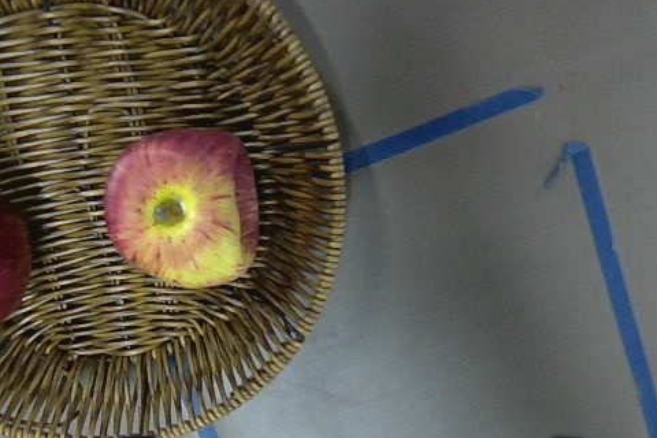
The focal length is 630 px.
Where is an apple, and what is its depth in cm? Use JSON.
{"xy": [181, 204], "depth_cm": 26.3}
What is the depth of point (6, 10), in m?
0.30
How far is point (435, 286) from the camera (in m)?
0.34
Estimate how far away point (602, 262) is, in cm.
33.6
